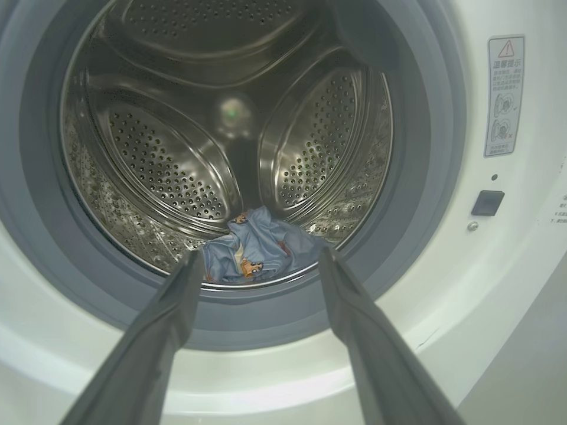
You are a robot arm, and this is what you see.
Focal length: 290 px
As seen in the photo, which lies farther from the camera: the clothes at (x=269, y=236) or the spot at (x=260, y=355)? clothes at (x=269, y=236)
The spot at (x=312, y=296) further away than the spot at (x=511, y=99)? Yep
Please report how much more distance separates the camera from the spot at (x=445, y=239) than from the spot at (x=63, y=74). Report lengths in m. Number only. 0.058
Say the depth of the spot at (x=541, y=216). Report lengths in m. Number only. 0.231
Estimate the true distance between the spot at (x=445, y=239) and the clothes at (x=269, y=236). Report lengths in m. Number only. 0.214
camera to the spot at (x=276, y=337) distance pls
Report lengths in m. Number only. 0.278
